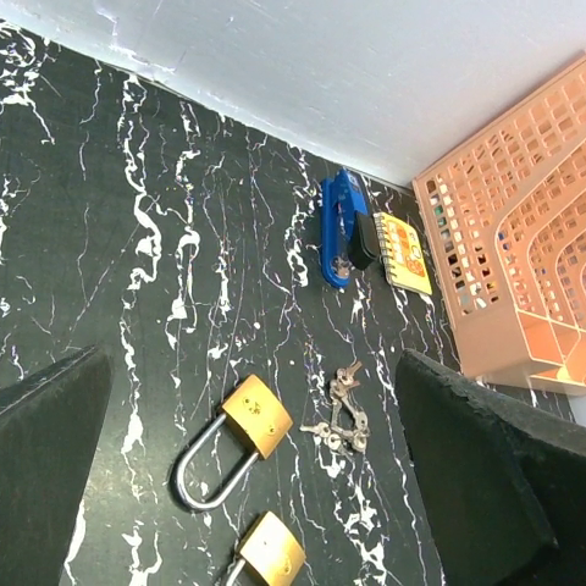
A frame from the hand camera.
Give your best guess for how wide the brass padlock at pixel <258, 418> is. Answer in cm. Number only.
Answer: 5
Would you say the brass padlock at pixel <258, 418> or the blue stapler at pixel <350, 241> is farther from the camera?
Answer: blue stapler
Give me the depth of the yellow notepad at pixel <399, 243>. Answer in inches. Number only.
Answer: 25
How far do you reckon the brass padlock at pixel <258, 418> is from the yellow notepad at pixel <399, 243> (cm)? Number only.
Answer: 35
